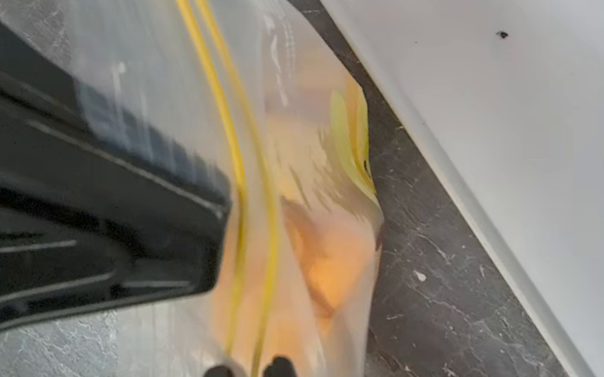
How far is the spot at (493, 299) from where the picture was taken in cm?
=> Depth: 25.1 centimetres.
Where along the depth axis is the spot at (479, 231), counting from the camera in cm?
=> Depth: 23.9 centimetres.
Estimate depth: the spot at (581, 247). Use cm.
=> The camera is 24.5 centimetres from the spot at (581, 247).
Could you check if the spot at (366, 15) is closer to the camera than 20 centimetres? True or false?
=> false
